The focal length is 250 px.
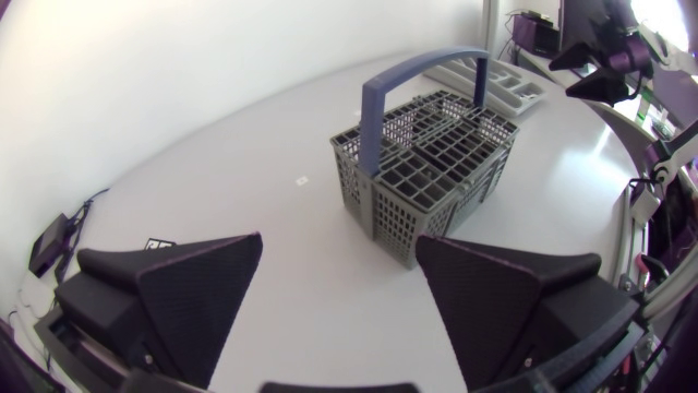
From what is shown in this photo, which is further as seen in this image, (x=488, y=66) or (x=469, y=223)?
(x=469, y=223)

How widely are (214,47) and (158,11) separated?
193 mm

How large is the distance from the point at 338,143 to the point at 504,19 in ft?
5.243

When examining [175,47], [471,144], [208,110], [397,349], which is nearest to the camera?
[397,349]

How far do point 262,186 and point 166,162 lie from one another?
1.087 feet

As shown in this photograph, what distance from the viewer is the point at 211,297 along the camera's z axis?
0.062 meters

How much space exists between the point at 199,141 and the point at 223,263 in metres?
0.606

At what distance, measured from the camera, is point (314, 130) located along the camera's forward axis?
0.522m

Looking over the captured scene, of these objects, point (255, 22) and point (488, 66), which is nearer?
point (488, 66)

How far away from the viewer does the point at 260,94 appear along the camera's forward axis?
0.673 m

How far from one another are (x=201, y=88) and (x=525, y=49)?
1598 millimetres

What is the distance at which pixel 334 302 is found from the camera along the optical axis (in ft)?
0.860

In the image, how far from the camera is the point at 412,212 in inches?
7.95

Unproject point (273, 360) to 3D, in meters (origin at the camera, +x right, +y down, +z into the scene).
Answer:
(-0.073, 0.204, 0.214)

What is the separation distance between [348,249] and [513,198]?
0.279 metres

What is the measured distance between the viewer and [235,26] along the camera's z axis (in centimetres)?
51.7

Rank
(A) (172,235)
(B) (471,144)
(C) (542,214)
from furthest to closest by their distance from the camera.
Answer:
(A) (172,235)
(C) (542,214)
(B) (471,144)

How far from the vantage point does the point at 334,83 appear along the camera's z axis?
27.56 inches

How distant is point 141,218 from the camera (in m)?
0.389

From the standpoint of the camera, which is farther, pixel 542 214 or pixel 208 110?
pixel 208 110

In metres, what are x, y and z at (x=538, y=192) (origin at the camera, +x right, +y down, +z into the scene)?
(0.347, 0.026, 0.328)

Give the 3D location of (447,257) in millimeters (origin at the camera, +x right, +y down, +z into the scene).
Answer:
(39, 28, 78)

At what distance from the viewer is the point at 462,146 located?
0.251m
